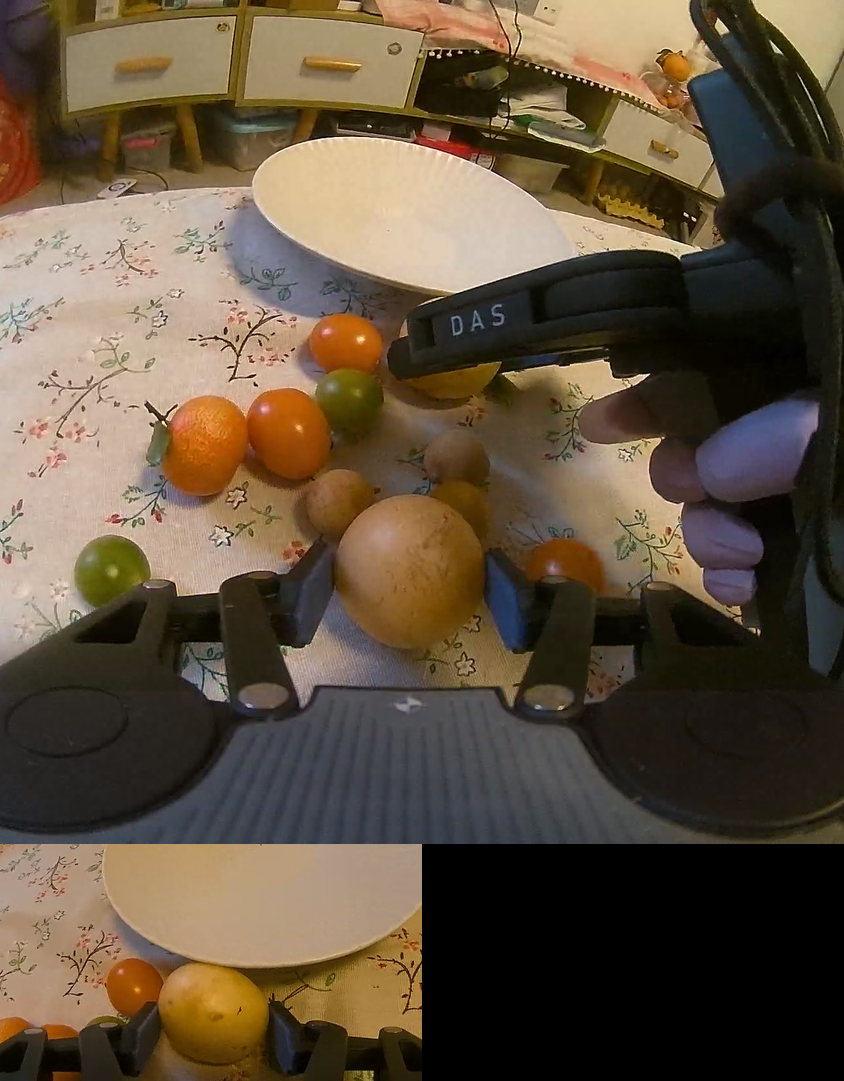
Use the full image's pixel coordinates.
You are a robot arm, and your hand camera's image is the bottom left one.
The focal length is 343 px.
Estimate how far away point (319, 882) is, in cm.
20.2
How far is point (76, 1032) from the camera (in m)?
0.170
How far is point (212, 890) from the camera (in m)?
0.211
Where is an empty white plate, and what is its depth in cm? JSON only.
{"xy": [271, 875], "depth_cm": 21.9}
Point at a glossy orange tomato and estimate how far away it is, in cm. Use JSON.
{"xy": [134, 993], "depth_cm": 17.0}
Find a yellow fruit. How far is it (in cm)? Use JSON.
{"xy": [214, 1013], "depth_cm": 12.1}
